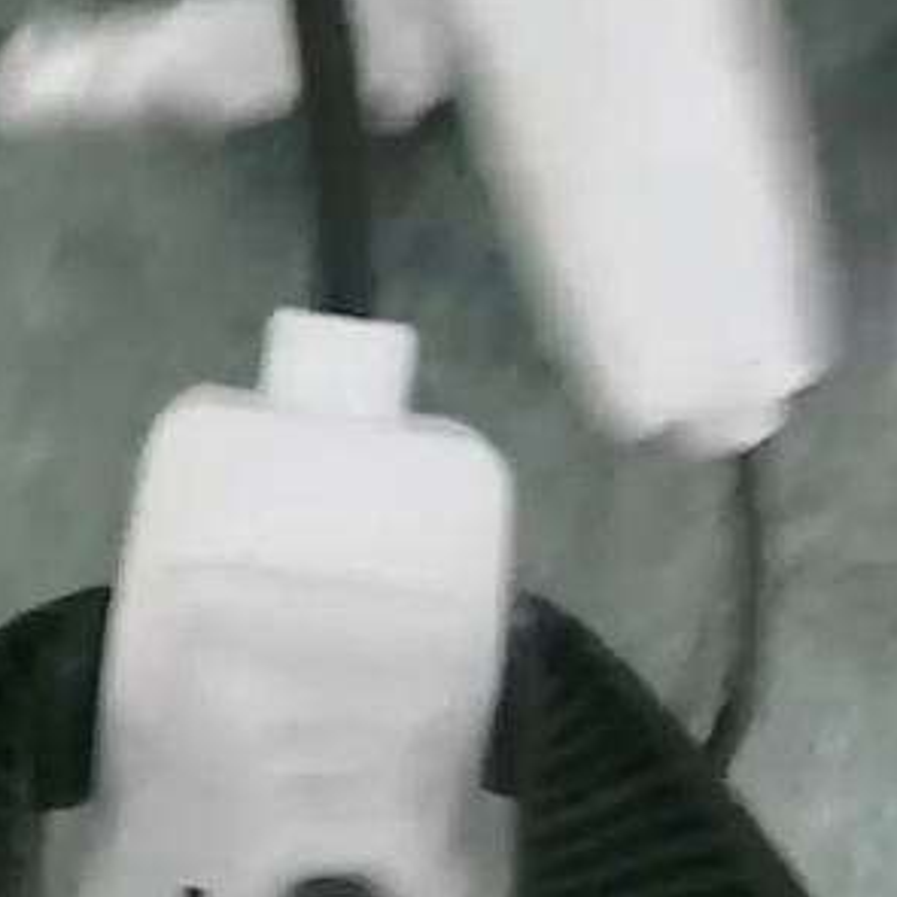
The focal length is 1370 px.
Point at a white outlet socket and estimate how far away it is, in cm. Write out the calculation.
Location: (290, 691)
Opposite edges: (105, 666), (500, 687)
Size in the image = sqrt((500 - 105)^2 + (687 - 666)^2) = 396 px
Physical size ≈ 3.2 cm
Depth = focal length * physical size / size in the image = 1370 * 3.2 / 396 = 11.1 cm
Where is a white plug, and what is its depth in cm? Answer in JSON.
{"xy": [171, 56], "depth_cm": 12.4}
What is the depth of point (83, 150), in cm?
14.0
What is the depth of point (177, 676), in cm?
10.9
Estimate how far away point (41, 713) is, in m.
0.110
